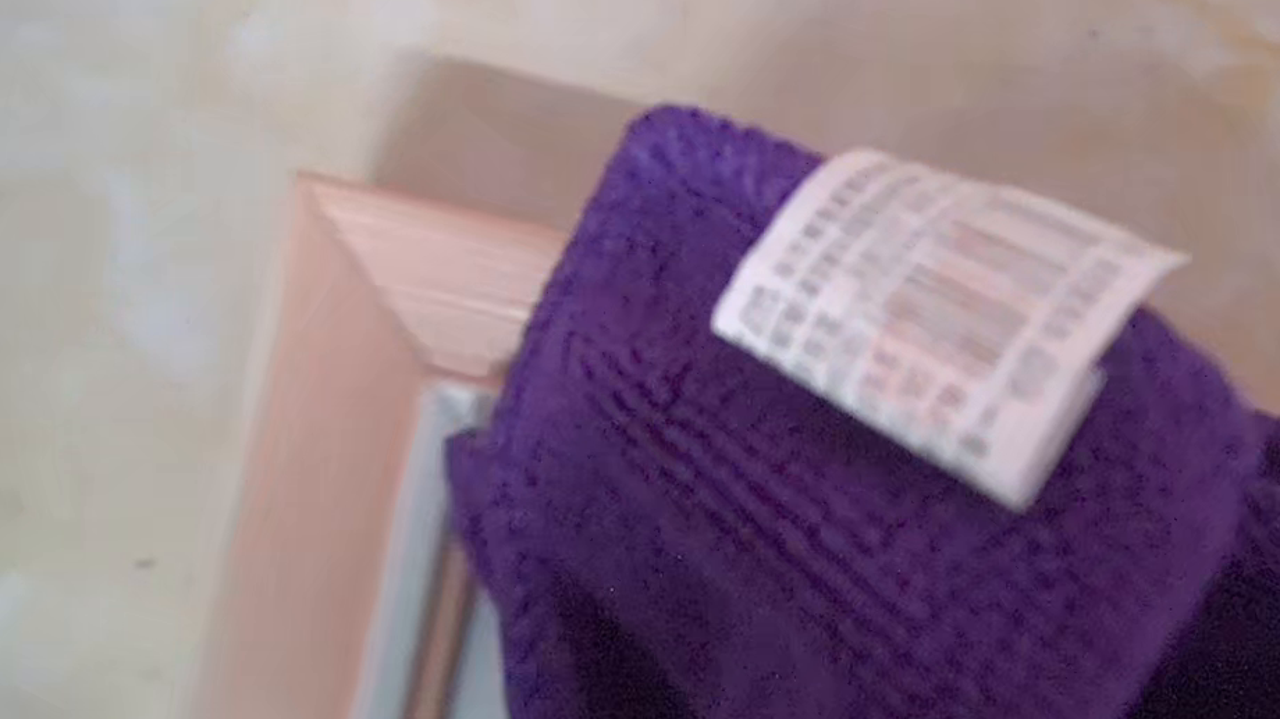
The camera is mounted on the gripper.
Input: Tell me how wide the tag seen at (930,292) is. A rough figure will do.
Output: 27 mm
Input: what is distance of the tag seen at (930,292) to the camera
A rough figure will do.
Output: 67 mm
